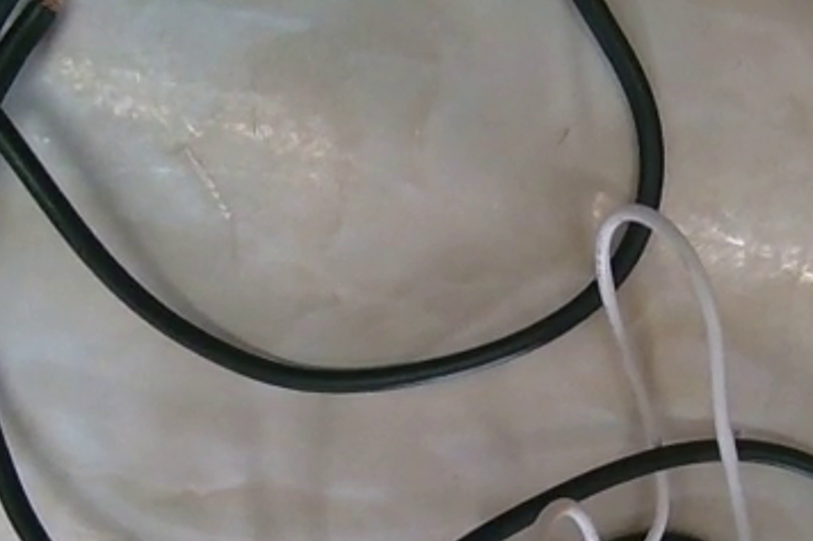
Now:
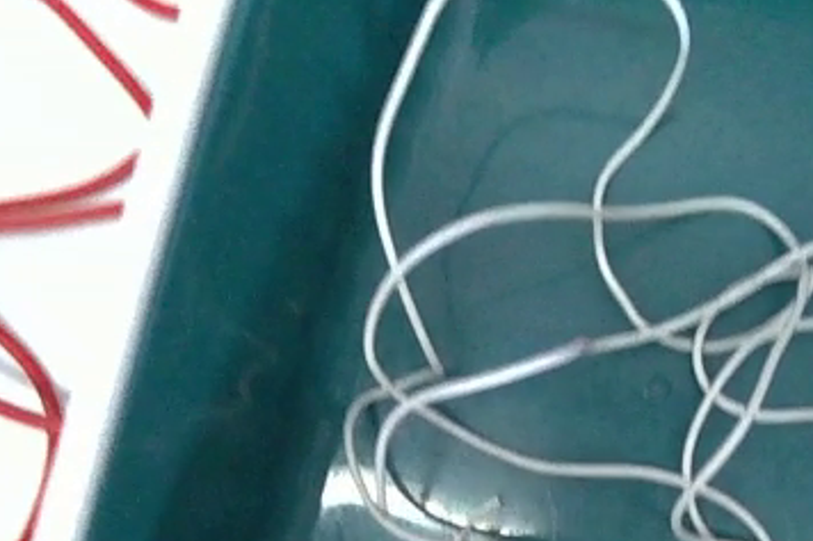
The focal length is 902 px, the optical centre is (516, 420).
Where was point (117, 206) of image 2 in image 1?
out of view
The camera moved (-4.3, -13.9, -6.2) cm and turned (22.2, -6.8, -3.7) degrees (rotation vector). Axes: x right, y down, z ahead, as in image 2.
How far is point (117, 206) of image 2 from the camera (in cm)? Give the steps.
Match in image 1: out of view, so can't triangulate
Depth ≈ 19.9 cm
